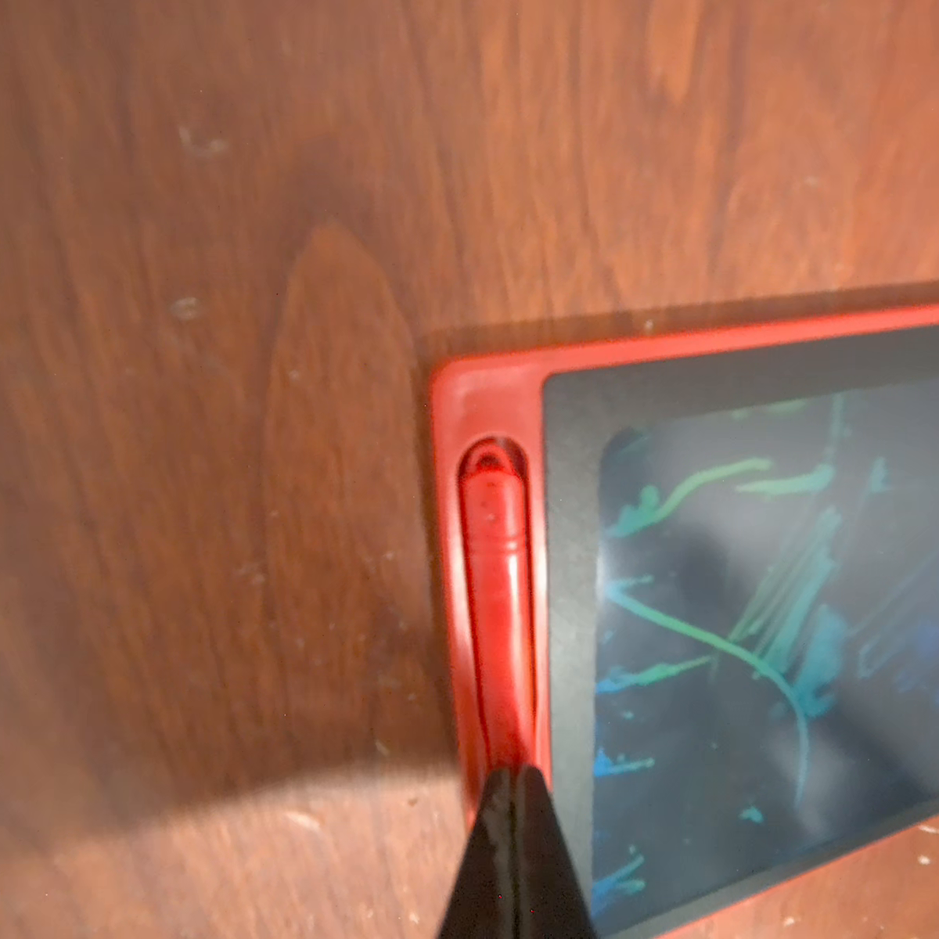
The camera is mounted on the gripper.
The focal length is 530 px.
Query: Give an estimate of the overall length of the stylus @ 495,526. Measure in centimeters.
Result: 5.1 centimeters
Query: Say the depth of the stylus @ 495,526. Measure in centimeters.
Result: 7.5 centimeters
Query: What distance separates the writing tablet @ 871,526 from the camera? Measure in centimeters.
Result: 10.1 centimeters
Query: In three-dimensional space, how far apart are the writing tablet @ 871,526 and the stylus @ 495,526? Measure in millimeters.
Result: 76 millimeters
